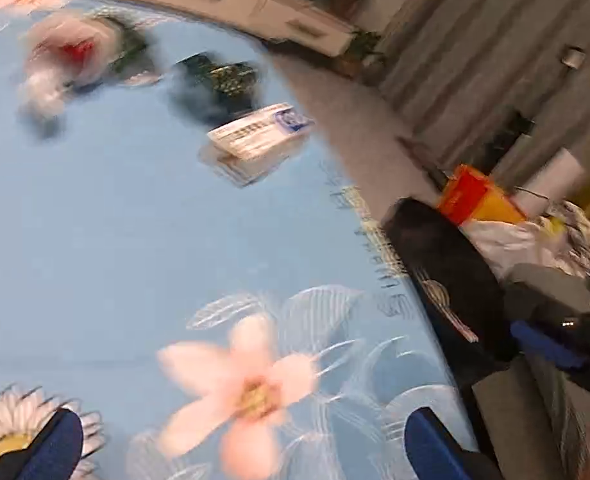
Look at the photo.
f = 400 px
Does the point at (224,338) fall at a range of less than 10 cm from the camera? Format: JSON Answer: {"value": false}
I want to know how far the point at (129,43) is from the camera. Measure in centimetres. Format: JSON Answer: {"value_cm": 31}
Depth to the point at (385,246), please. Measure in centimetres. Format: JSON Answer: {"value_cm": 36}
